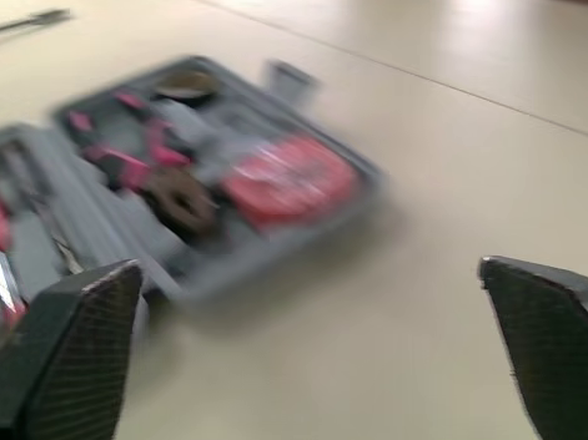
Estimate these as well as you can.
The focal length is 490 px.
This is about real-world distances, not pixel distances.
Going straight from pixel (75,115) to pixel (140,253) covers 148 mm.
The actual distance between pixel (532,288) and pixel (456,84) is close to 280 mm.
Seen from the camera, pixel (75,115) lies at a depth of 306 mm.
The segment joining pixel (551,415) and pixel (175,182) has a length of 194 mm.
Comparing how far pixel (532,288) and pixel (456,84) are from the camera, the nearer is pixel (532,288).
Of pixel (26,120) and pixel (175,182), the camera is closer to pixel (175,182).
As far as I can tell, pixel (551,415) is 78 mm from the camera.
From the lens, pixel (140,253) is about 205 mm away.
